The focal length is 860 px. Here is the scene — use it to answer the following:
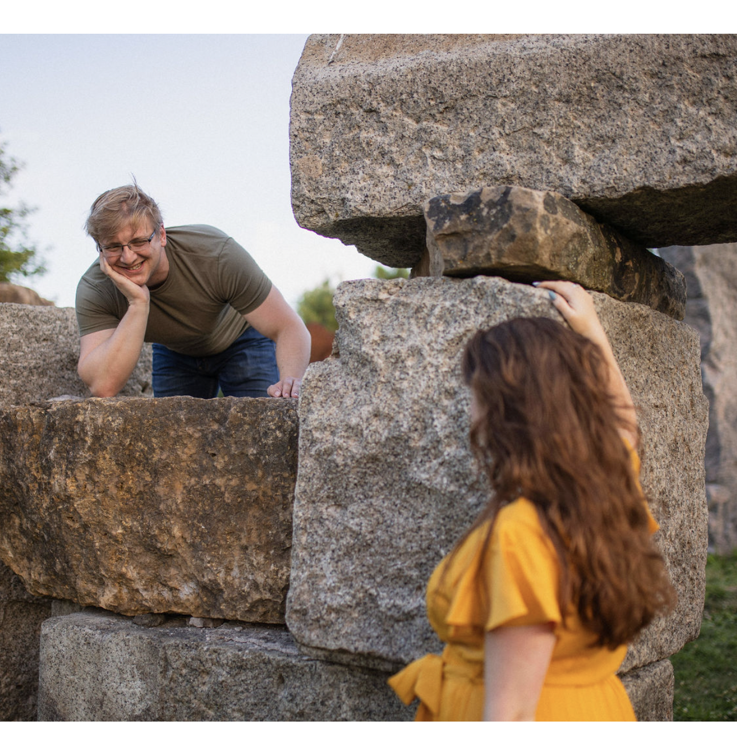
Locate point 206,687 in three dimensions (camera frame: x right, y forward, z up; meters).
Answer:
(-0.43, 2.29, -0.85)

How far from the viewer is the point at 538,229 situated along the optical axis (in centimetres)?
197

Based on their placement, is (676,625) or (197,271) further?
(197,271)

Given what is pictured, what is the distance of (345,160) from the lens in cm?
227

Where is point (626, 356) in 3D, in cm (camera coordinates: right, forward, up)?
(64, 213, 3)

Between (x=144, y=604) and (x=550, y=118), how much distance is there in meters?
1.73

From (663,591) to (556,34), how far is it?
139 centimetres

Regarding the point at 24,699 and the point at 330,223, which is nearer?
the point at 330,223

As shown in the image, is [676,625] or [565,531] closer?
[565,531]

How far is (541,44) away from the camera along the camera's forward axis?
2.17 metres

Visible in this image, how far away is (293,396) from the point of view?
9.24 ft

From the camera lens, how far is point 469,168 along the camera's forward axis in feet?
7.20

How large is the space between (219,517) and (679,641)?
127 centimetres

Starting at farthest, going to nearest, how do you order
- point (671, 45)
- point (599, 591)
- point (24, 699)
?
point (24, 699), point (671, 45), point (599, 591)

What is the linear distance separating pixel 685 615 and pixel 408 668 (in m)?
0.94

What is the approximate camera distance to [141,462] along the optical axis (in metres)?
2.39

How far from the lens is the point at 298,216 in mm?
2307

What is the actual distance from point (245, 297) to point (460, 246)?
1286 mm

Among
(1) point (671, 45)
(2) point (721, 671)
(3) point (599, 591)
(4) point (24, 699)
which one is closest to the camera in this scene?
(3) point (599, 591)

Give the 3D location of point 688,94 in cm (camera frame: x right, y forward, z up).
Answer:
(76, 204, 65)

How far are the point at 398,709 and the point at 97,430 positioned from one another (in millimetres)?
1109

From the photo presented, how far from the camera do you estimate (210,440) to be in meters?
2.35

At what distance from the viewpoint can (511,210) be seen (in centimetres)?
198
